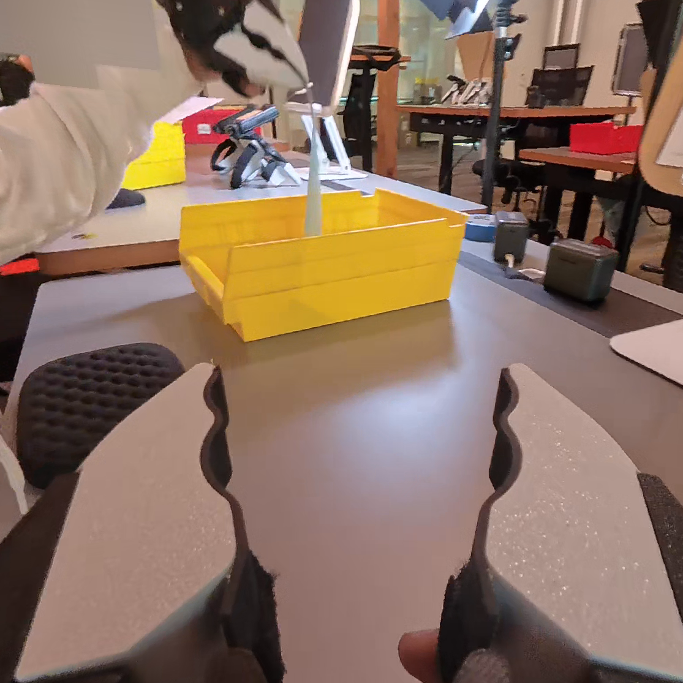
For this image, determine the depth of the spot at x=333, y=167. 142.5 cm
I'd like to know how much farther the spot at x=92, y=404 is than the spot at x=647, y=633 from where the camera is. 33.6 cm
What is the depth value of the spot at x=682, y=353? 47.3 cm
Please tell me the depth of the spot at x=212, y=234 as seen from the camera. 65.9 cm
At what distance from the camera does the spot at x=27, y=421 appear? 36.5 cm
